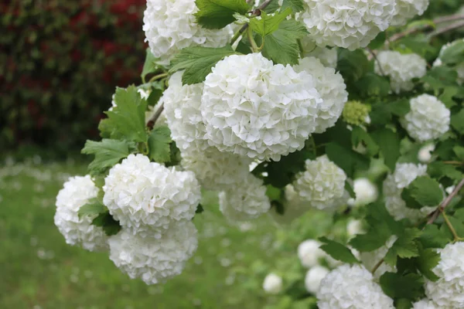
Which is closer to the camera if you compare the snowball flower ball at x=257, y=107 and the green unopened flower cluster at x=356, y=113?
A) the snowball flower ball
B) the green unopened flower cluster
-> A) the snowball flower ball
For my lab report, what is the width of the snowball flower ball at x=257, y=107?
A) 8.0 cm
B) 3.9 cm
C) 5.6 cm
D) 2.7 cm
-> A) 8.0 cm
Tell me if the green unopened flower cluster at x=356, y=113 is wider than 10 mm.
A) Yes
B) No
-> A) Yes
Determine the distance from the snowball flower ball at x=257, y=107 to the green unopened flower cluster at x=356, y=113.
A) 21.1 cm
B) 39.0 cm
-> A) 21.1 cm
